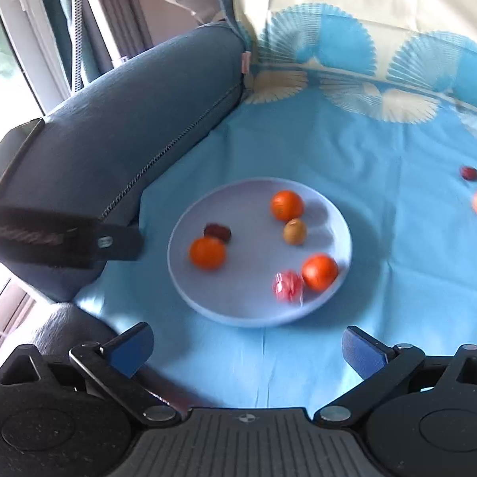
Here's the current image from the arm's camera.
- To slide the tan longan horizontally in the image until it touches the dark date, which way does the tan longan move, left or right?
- left
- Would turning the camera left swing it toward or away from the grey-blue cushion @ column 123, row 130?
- toward
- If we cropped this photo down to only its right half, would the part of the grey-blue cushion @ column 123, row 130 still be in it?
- no
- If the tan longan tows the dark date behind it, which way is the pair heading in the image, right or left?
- right
